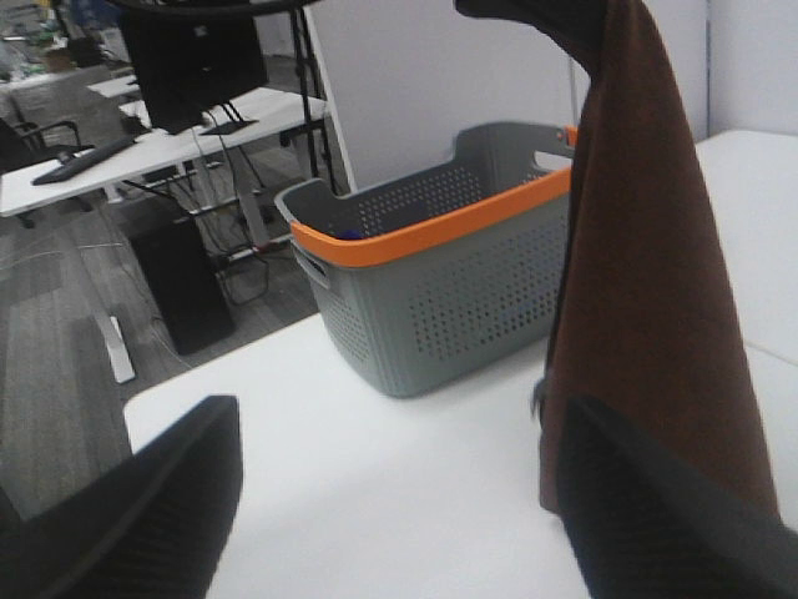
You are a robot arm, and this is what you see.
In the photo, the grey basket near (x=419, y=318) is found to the right of the gripper.
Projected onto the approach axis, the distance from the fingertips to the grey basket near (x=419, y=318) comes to 14.2in.
